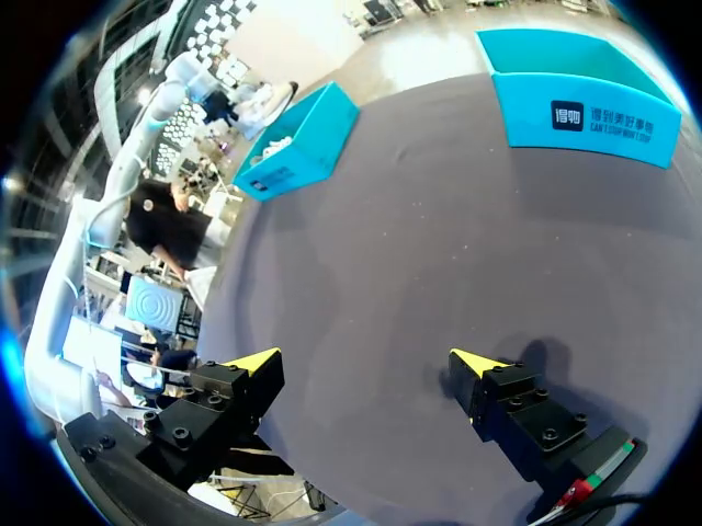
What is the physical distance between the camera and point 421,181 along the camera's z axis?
0.37 meters

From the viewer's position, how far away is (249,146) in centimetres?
433.6

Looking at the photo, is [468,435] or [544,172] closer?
[468,435]

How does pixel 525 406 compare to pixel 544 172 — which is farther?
pixel 544 172

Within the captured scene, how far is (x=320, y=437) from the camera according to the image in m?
0.31

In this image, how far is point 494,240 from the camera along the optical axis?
27.1 cm

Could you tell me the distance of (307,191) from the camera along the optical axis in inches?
22.62

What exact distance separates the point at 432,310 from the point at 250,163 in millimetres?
777

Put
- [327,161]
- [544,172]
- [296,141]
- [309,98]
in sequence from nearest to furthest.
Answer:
[544,172] < [296,141] < [327,161] < [309,98]

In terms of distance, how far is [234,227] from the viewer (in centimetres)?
85.3

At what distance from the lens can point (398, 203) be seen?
38.5 centimetres

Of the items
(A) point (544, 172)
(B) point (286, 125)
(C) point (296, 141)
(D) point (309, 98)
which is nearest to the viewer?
(A) point (544, 172)

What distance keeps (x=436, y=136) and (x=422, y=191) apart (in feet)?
0.47

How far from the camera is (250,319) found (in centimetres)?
52.9

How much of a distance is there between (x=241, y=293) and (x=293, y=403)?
1.237ft

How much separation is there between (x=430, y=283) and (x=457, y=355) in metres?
0.21

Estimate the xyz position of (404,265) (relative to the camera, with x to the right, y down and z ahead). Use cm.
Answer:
(5.6, -0.5, 33.7)

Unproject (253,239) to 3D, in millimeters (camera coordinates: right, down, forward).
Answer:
(-359, -96, 672)

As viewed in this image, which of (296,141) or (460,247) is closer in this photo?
(460,247)

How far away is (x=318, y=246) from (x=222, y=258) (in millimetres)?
611

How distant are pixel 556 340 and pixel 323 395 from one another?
34.8 cm

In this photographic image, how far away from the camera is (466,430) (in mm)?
206

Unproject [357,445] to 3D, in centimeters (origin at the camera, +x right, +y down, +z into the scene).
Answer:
(-1.4, 26.3, 27.0)
